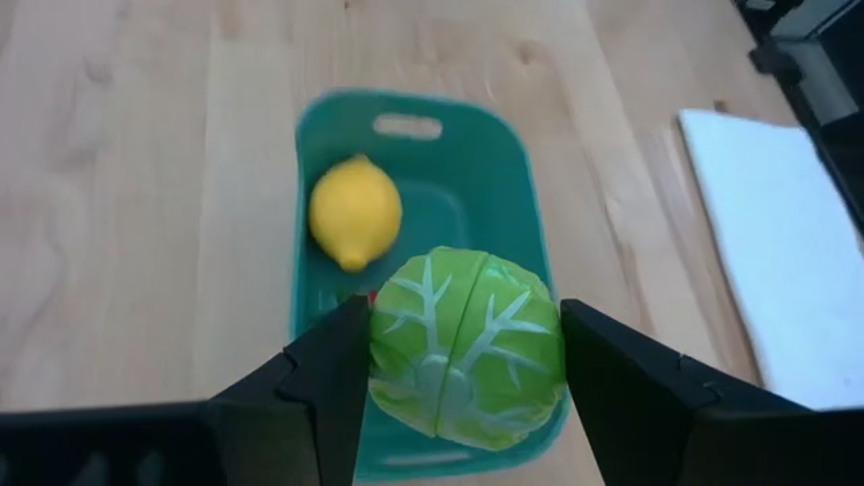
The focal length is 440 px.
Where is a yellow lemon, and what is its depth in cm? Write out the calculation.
Position in the image: (354, 212)
Edges: (320, 177), (389, 247)
Size in pixels = sqrt((389 - 320)^2 + (247 - 177)^2) = 98 px
Physical size: about 4.6 cm
Distance = focal length * physical size / size in pixels = 440 * 4.6 / 98 = 20.7 cm
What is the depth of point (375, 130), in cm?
21.2
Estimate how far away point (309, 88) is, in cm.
26.5
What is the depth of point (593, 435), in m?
0.090
